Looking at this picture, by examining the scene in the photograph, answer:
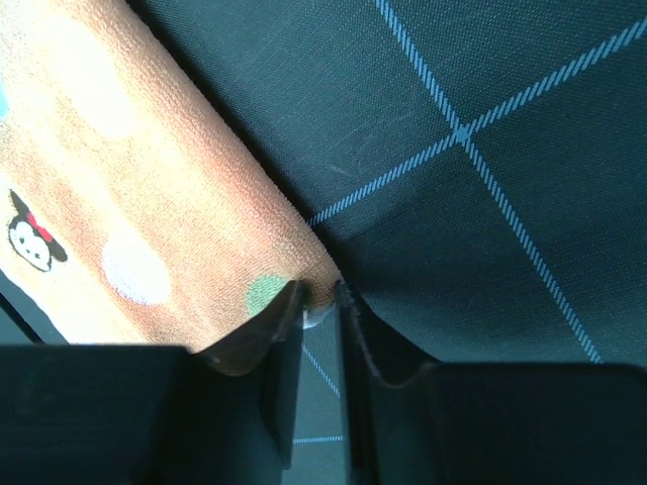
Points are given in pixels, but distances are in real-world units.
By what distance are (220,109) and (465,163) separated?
0.087 m

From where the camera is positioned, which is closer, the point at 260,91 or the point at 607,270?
the point at 607,270

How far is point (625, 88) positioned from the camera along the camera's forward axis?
0.290ft

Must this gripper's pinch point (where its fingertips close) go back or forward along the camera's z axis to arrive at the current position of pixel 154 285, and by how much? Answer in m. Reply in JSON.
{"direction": "forward", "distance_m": 0.051}

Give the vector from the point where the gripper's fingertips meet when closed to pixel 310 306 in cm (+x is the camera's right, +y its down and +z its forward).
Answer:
(-0.3, 0.7, 0.2)

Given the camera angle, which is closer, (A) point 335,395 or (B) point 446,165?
(B) point 446,165

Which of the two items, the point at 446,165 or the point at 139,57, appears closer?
the point at 446,165

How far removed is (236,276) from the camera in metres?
0.166

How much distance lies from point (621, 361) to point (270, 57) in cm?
14.2

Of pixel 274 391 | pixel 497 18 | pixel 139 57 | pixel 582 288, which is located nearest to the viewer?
pixel 274 391

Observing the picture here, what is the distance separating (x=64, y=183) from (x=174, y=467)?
202 mm

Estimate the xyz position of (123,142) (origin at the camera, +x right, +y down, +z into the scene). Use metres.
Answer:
(-0.081, -0.040, 0.158)

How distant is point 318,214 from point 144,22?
0.092 meters

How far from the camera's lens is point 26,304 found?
325mm

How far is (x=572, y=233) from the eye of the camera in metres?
0.107

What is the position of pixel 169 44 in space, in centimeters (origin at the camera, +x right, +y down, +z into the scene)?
(-5.5, -7.0, 13.9)

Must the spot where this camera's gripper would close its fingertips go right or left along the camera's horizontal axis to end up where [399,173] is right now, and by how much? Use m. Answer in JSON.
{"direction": "right", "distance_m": 0.026}

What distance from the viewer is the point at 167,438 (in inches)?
1.28

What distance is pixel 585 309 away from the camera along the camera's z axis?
0.116m

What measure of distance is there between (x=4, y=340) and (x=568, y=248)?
0.487 meters

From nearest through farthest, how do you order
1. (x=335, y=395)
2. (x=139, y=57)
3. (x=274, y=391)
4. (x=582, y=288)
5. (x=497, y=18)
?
1. (x=274, y=391)
2. (x=497, y=18)
3. (x=582, y=288)
4. (x=139, y=57)
5. (x=335, y=395)

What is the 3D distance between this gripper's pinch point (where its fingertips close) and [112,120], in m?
0.104

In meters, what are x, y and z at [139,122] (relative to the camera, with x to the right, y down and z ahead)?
(-0.070, -0.045, 0.148)

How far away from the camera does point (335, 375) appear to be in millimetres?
183

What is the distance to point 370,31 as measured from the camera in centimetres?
10.7

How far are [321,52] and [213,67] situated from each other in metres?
0.042

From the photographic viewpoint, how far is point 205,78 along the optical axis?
0.454 feet
